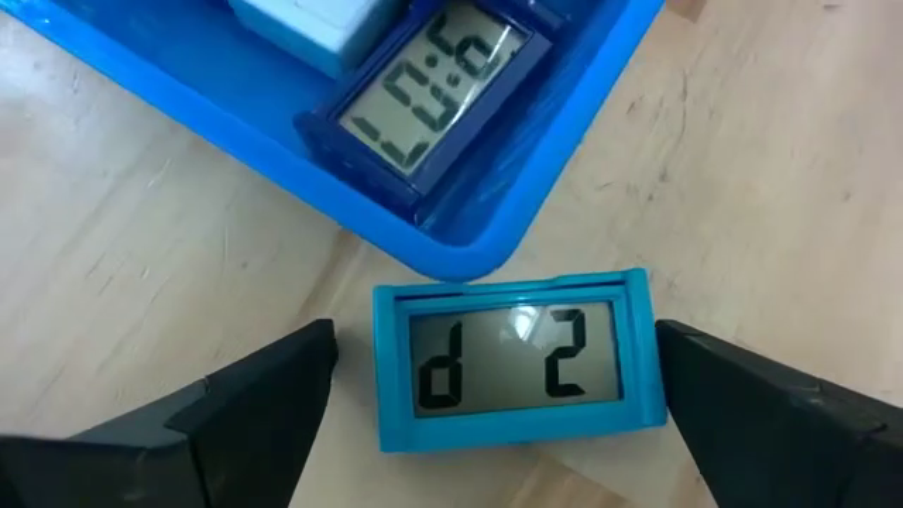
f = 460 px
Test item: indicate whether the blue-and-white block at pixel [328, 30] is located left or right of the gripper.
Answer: It's left for the blue-and-white block at pixel [328, 30].
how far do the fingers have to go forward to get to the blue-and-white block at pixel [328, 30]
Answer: Something like 18 millimetres.
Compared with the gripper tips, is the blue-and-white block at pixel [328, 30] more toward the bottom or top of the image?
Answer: The blue-and-white block at pixel [328, 30] is closer to the top edge than the gripper tips.
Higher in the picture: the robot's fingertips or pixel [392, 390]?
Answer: The robot's fingertips are higher in the picture.
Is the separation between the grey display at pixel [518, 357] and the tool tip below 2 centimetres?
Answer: Yes
